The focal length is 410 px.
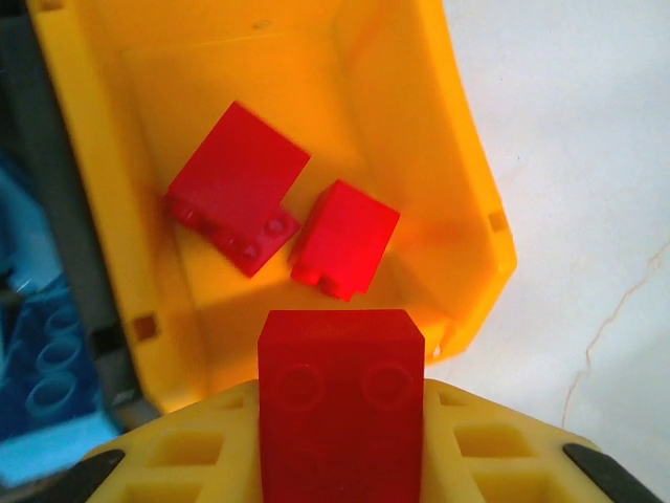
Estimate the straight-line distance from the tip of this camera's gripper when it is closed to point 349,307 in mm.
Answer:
108

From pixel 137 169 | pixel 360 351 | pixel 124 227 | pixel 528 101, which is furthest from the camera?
pixel 528 101

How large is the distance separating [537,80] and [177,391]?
0.814ft

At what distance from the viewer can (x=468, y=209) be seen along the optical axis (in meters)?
0.143

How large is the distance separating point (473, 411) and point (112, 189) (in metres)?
0.100

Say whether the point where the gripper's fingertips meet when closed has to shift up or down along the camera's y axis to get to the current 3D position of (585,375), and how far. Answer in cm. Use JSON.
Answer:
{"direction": "down", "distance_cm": 3.8}

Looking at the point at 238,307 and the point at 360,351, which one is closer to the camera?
the point at 360,351

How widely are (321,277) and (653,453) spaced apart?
0.243m

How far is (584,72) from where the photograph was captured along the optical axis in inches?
9.79

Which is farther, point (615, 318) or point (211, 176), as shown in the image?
point (615, 318)

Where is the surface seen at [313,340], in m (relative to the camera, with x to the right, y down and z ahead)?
(-0.004, 0.015, 0.071)

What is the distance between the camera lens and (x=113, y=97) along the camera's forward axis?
0.118 meters

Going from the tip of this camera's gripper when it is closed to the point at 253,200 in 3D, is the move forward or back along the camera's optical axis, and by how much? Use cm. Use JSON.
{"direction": "forward", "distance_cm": 4.4}

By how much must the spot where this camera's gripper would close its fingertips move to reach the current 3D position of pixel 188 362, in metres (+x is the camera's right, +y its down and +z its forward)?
(-0.046, -0.002, 0.030)

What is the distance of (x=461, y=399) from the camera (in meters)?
0.079

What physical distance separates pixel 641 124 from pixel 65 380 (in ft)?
1.085

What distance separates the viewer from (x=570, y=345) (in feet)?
0.780

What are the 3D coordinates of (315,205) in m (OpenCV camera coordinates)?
(-0.009, -0.021, 0.191)

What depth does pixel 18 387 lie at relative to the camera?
125 mm

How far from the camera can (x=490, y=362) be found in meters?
0.224

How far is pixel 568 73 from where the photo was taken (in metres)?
0.245

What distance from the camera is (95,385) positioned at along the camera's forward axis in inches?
4.89

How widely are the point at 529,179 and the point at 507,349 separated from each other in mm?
97

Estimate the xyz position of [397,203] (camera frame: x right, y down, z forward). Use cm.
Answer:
(2.9, -2.2, 19.1)

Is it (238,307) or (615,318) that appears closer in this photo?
(238,307)

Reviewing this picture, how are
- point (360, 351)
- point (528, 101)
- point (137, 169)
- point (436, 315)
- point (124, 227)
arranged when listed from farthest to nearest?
1. point (528, 101)
2. point (436, 315)
3. point (137, 169)
4. point (124, 227)
5. point (360, 351)

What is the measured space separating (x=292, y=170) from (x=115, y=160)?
0.055 metres
